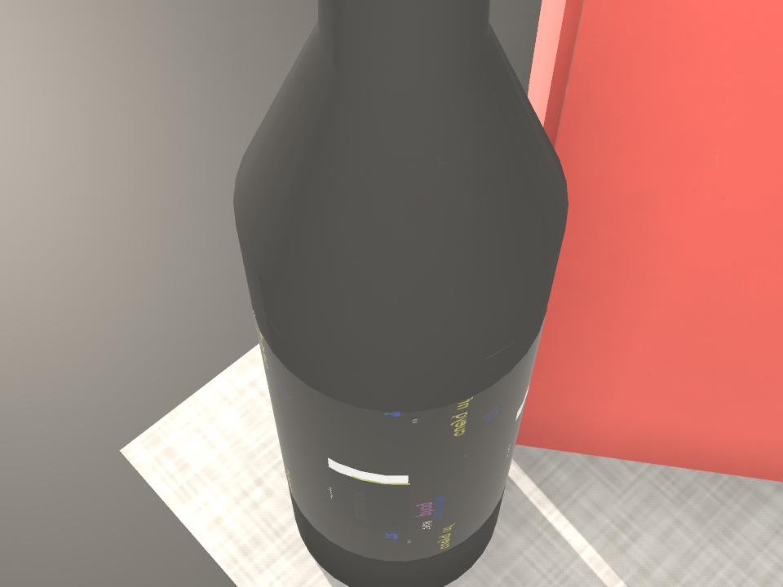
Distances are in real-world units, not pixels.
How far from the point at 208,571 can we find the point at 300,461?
0.328ft

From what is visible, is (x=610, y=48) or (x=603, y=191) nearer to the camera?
(x=610, y=48)

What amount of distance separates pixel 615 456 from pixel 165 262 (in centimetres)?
19.9

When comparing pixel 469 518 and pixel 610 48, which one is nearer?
pixel 610 48

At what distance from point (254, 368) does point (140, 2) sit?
213mm

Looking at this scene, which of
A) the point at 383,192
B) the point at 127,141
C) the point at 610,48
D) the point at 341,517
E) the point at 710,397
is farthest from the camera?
the point at 127,141

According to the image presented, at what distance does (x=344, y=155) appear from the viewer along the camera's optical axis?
213 mm

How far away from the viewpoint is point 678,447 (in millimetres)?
404

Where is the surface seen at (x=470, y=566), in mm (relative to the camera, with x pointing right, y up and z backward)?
(28, -97, -395)

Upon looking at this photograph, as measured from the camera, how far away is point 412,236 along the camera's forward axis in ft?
0.72

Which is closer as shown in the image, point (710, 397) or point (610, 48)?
point (610, 48)

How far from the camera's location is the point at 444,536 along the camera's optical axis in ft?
1.14

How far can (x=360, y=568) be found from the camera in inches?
14.62

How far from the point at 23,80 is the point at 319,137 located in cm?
35.0

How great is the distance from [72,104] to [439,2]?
36.2 cm

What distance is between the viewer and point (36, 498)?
1.350 ft

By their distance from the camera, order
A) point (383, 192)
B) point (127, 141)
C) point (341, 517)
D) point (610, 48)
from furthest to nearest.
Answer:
1. point (127, 141)
2. point (341, 517)
3. point (610, 48)
4. point (383, 192)

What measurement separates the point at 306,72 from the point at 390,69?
23 mm

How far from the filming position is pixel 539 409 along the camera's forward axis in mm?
395

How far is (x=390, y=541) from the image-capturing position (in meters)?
0.34

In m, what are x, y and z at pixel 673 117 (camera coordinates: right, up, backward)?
(0.065, 0.041, -0.259)

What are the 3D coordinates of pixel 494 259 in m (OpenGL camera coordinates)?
(0.021, 0.007, -0.230)

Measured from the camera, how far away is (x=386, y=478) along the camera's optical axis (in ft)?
0.98
